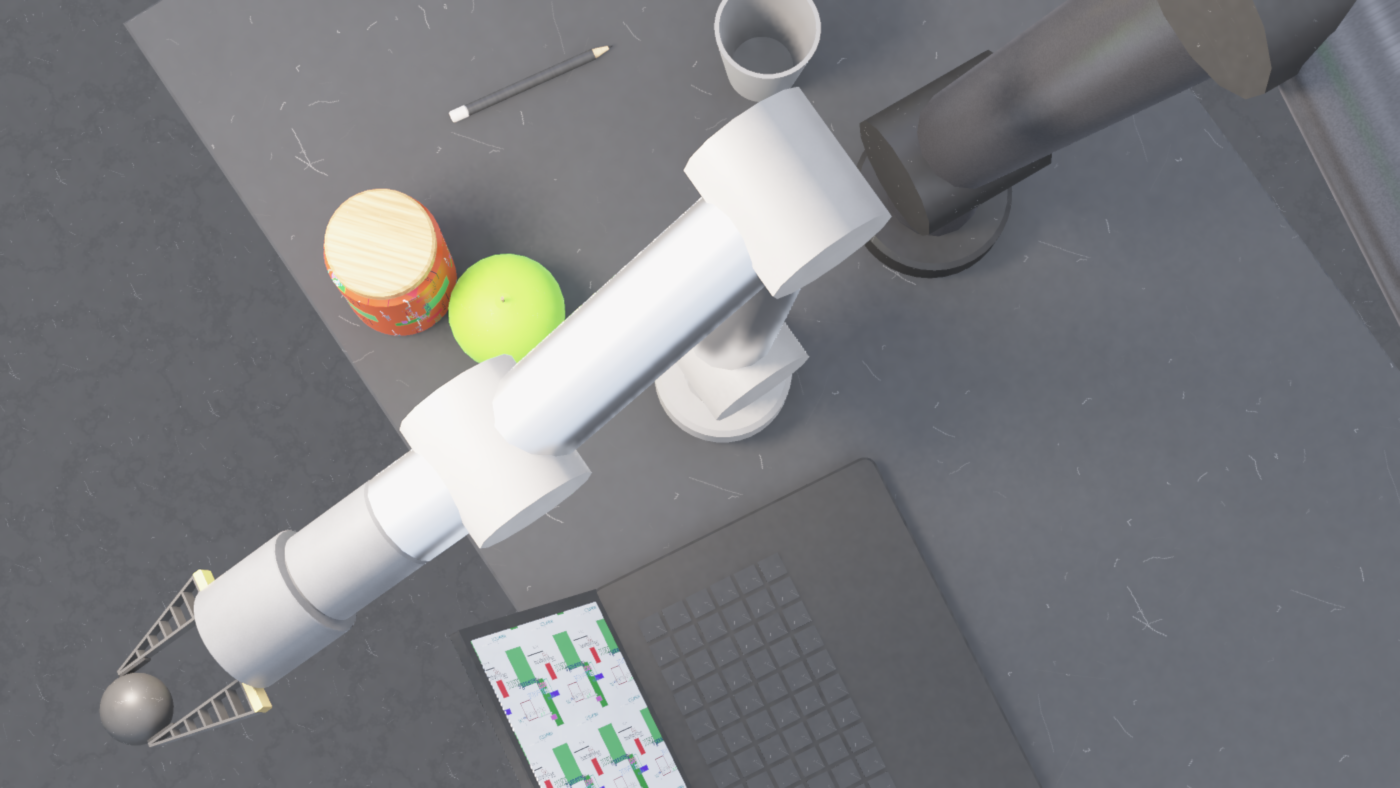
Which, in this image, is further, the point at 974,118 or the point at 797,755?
the point at 797,755

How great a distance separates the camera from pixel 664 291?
1.16m

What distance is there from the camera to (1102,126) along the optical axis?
3.769 ft

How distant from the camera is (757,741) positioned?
155.8 centimetres

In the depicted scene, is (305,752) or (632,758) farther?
(305,752)

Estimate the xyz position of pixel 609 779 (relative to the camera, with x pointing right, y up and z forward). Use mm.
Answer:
(-59, -252, 1456)

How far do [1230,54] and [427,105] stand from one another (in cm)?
88.7

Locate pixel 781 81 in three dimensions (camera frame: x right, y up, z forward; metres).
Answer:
(0.058, 0.221, 1.572)

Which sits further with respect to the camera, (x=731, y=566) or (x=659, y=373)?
(x=731, y=566)

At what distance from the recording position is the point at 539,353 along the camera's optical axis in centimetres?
120.2

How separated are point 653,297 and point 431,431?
0.15m

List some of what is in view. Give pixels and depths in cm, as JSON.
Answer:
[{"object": "cup", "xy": [766, 43], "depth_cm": 164.9}, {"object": "ball", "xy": [136, 708], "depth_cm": 130.2}]

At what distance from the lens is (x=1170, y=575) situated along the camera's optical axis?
5.227ft

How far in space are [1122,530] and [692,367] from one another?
36.3cm

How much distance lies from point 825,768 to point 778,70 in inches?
20.08

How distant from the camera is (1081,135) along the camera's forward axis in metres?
1.18

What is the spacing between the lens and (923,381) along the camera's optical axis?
1613 mm

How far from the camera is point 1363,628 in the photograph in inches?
62.56
